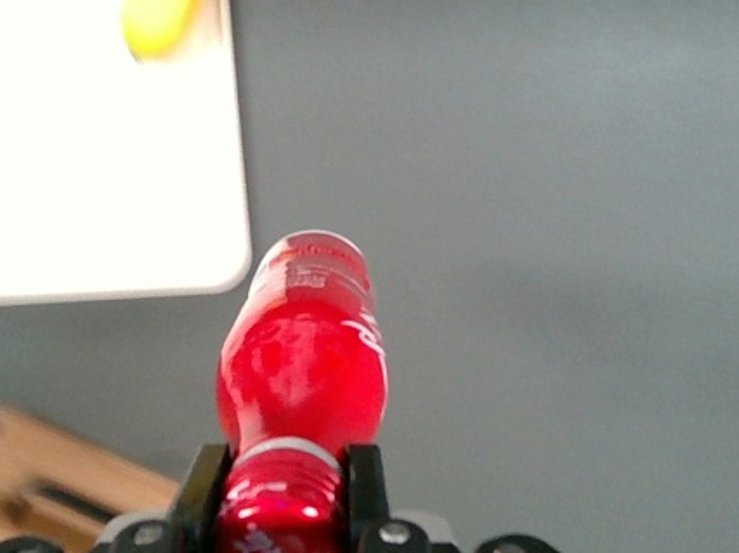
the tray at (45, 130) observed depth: 52.0 cm
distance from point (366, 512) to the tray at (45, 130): 50.4 cm
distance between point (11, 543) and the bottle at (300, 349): 8.2 cm
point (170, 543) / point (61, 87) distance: 49.8 cm
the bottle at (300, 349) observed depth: 17.2 cm
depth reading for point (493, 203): 55.5 cm
